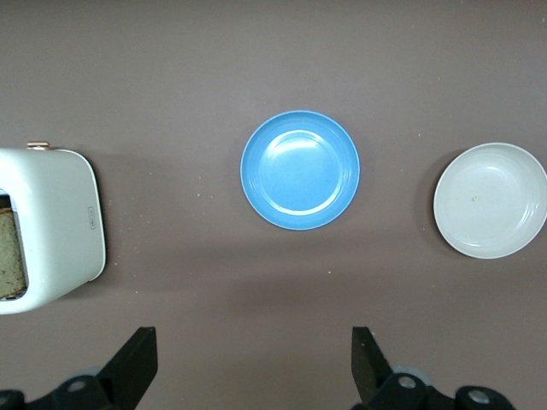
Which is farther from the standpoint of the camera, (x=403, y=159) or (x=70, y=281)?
(x=403, y=159)

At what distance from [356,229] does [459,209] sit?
0.594 feet

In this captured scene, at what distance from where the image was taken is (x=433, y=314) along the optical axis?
60.7cm

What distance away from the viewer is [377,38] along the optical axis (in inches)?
21.65

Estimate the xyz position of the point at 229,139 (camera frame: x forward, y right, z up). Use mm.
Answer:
(572, -81, 119)

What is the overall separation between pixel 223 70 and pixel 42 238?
0.373 m

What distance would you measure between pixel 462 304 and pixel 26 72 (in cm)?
87.1

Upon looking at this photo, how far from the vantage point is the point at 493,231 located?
1.899ft

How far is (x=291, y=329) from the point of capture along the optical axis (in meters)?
0.612

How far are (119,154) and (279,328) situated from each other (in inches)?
16.74

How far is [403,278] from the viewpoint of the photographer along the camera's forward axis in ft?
1.964

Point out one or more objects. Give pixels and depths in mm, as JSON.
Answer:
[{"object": "toaster", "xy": [65, 226], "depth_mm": 476}]

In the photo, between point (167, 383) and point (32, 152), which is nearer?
point (32, 152)

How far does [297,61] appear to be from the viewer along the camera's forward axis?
1.821ft

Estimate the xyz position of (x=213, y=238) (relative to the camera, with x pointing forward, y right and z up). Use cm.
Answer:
(59.3, -11.3, -5.4)

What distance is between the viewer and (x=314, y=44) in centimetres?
55.2

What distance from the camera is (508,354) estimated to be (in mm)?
615

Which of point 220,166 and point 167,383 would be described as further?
point 167,383
